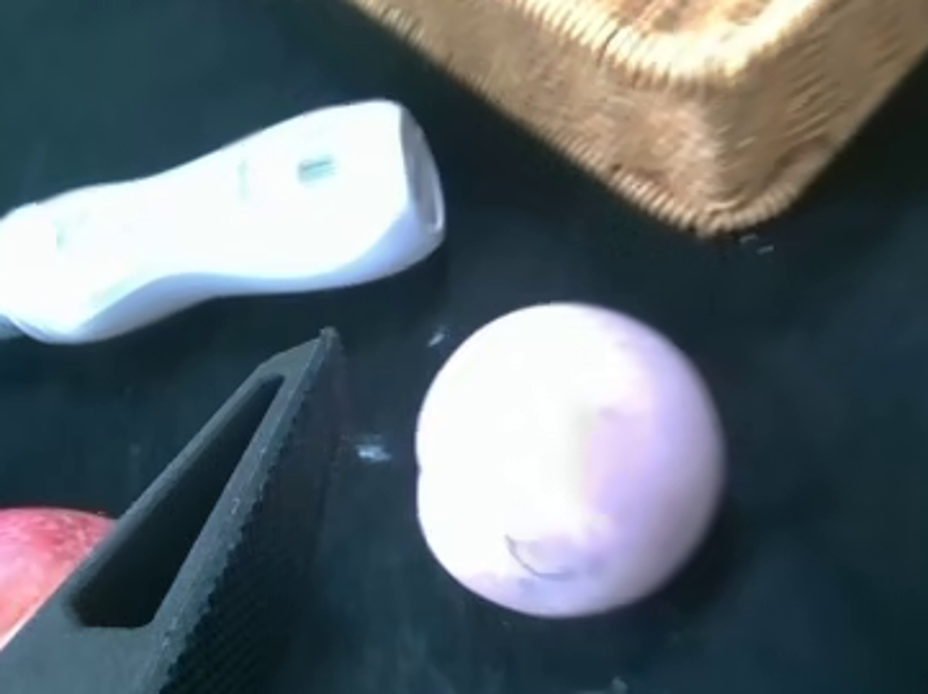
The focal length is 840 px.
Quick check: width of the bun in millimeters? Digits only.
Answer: 64
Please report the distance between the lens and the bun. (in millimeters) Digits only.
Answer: 156
